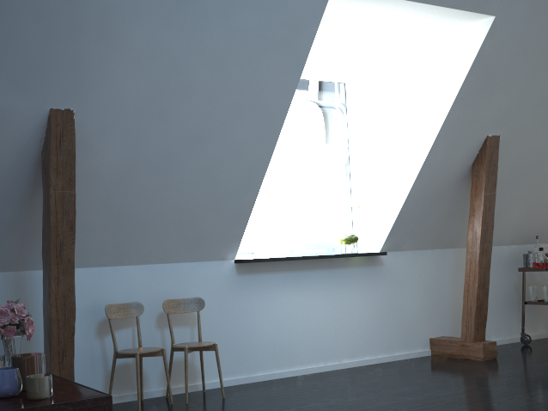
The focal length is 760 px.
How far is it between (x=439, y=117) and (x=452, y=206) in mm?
1009

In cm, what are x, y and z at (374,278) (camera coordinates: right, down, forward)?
(86, 63, 654)

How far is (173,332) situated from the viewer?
5.50 meters

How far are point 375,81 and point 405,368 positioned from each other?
245 centimetres

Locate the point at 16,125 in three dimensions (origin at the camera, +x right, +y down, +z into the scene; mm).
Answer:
(-1457, -448, 4338)

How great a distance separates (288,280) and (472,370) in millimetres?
1597

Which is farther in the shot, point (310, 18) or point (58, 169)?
point (310, 18)

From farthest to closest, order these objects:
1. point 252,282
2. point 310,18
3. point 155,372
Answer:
point 252,282
point 155,372
point 310,18

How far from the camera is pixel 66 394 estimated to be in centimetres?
280

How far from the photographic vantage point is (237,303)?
19.0ft

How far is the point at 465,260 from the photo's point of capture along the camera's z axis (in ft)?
23.4

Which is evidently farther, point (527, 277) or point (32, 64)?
point (527, 277)

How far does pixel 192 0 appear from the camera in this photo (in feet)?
14.4

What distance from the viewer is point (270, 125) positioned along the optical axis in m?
5.18

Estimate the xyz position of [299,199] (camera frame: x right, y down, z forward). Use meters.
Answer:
(0.75, -0.18, 22.63)

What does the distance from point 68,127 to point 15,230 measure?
0.81 metres

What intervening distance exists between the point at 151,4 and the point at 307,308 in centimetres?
286

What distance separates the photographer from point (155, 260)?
545 centimetres

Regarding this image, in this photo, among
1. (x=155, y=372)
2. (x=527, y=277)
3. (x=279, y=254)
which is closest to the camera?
(x=155, y=372)

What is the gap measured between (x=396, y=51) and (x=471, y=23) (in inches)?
31.3

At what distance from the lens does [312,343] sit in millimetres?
6141

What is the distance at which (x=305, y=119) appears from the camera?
12220mm
